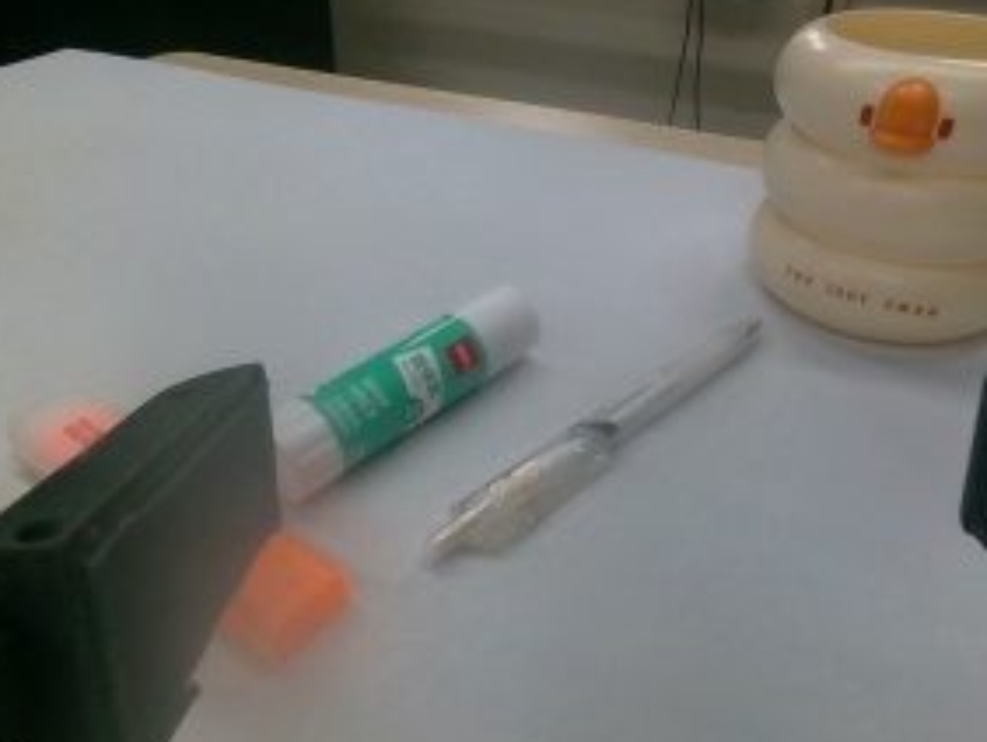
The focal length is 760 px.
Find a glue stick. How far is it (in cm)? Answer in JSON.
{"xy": [407, 383], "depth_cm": 22.0}
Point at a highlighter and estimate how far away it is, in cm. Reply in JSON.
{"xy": [274, 596], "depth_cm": 16.9}
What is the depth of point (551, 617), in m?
0.18
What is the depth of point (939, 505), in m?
0.21
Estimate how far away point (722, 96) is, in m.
1.48
